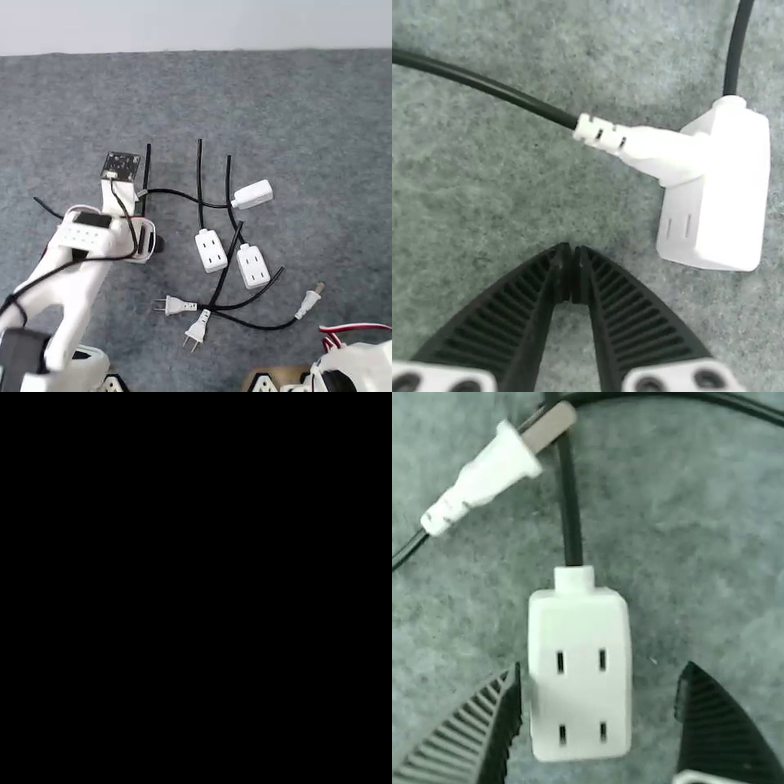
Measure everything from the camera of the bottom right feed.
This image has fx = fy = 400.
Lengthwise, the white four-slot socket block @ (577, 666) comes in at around 6.0 centimetres.
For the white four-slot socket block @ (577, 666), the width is 3.1 centimetres.
